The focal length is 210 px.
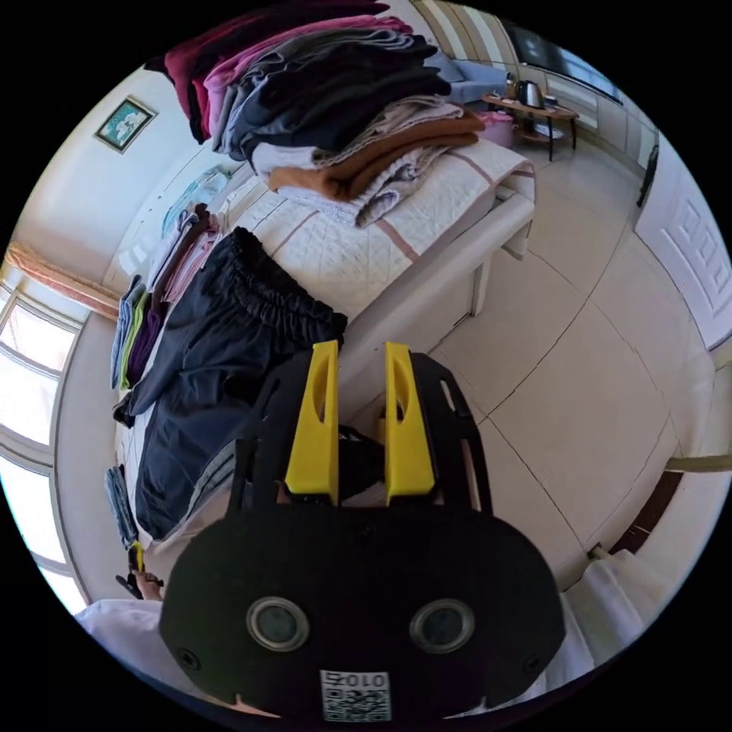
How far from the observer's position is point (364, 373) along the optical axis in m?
0.380

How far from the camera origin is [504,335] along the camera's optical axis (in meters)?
0.638

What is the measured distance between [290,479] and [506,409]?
71.6 cm

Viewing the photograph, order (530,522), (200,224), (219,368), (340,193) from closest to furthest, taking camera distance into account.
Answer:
1. (340,193)
2. (219,368)
3. (200,224)
4. (530,522)

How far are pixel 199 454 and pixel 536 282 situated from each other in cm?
111.6

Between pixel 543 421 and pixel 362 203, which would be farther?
pixel 543 421

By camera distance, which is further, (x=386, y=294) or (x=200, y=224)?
(x=200, y=224)

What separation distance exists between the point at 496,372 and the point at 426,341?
265 mm

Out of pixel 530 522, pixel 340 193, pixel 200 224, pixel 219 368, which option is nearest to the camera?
pixel 340 193

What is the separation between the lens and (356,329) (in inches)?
11.65

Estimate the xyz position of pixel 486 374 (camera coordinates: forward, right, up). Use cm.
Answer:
(63.7, 40.1, -0.8)

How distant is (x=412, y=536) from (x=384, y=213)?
0.286 metres

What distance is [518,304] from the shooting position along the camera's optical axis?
0.635 metres

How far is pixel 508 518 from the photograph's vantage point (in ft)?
1.639

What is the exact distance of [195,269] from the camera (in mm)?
470

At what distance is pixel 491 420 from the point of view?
60.1 centimetres

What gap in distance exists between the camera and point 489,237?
0.920 ft

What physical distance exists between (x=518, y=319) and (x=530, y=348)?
115mm

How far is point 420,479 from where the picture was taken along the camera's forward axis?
61mm

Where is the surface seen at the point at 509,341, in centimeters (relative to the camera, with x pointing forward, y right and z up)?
(62.7, 49.3, 10.6)

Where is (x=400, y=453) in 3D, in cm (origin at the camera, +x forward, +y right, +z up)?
(6.8, 1.2, -2.7)

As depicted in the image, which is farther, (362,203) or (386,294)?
(386,294)

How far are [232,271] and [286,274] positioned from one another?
0.097 m
